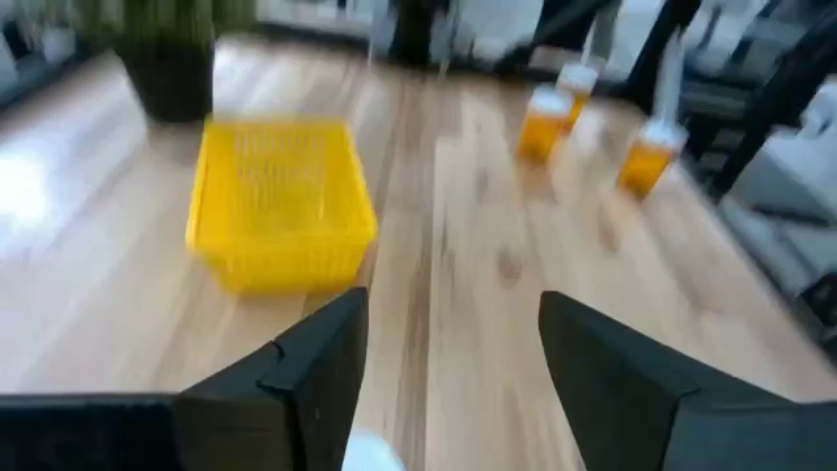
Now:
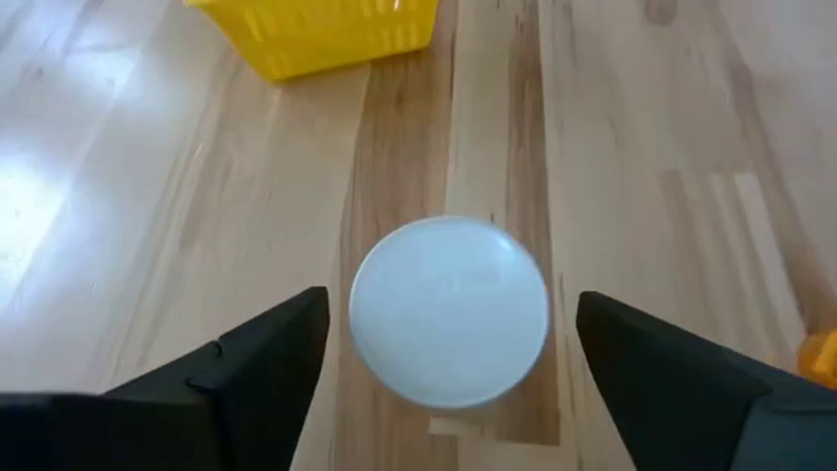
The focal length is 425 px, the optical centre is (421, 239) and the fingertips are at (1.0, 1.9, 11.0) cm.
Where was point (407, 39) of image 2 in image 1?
[338, 275]
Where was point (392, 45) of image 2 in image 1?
[327, 278]
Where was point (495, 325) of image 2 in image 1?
out of view
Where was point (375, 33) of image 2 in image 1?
[316, 270]
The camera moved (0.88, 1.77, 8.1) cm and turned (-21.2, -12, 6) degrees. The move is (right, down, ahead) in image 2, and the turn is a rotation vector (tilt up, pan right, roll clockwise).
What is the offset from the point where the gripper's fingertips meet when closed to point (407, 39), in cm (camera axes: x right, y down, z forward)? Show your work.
Same point in image 1: (338, 275)
Lens distortion: small
Without the rotation = (338, 275) rotated by (21.2, 12, -6) degrees = (423, 119)
Parallax in y = 119 - 39 = 80 px
Pixels from centre = 119 - 239 = -120 px
Depth = (focal length * move down - pixels from centre * move ahead) / parallax = (425 * 1.77 - (-120) * 8.1) / 80 = (752.25 - (-972)) / 80 = 1724.25 / 80 = 21.6 cm
Right of the camera = (x - centre x) * depth / focal length = (407 - 421) * 21.6 / 425 = -0.7 cm
Down from the camera = (y - centre y) * depth / focal length = (39 - 239) * 21.6 / 425 = -10.2 cm
Offset = (right, down, depth) - fingertips = (-0.7, -10.2, 21.6) - (1.0, 1.9, 11.0) = (-1.7, -12.1, 10.6) cm
Is that point where the fingertips would close? no
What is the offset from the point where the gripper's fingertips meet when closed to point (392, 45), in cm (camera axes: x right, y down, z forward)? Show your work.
Same point in image 1: (327, 278)
Lens distortion: small
Without the rotation = (327, 278) rotated by (21.2, 12, -6) degrees = (413, 123)
Parallax in y = 123 - 45 = 78 px
Pixels from centre = 123 - 239 = -116 px
Depth = (focal length * move down - pixels from centre * move ahead) / parallax = (425 * 1.77 - (-116) * 8.1) / 78 = (752.25 - (-939.6)) / 78 = 1691.85 / 78 = 21.7 cm
Right of the camera = (x - centre x) * depth / focal length = (392 - 421) * 21.7 / 425 = -1.5 cm
Down from the camera = (y - centre y) * depth / focal length = (45 - 239) * 21.7 / 425 = -9.9 cm
Offset = (right, down, depth) - fingertips = (-1.5, -9.9, 21.7) - (1.0, 1.9, 11.0) = (-2.5, -11.8, 10.7) cm
Is that point where the fingertips would close? no
